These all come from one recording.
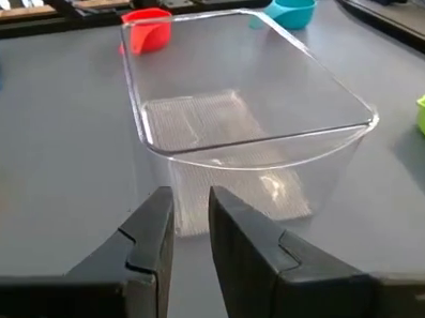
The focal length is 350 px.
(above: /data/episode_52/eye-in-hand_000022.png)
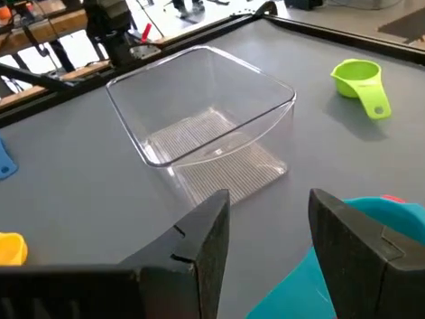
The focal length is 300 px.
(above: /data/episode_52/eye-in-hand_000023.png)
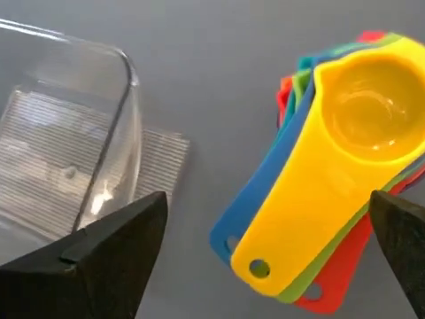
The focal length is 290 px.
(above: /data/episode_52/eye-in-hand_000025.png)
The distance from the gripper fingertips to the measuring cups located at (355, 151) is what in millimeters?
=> 51
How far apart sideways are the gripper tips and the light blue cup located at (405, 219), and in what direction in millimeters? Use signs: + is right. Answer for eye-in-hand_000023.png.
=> 103
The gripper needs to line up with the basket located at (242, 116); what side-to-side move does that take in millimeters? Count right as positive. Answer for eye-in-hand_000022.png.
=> 79
